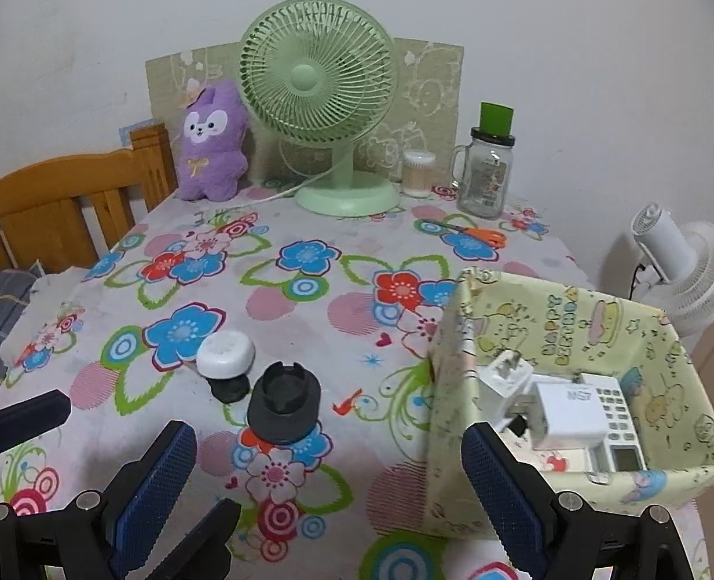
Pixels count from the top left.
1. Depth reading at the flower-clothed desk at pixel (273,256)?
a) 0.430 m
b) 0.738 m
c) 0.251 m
a
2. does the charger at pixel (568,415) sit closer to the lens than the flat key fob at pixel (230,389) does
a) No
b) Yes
b
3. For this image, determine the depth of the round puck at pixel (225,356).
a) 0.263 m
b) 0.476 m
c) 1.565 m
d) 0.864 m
a
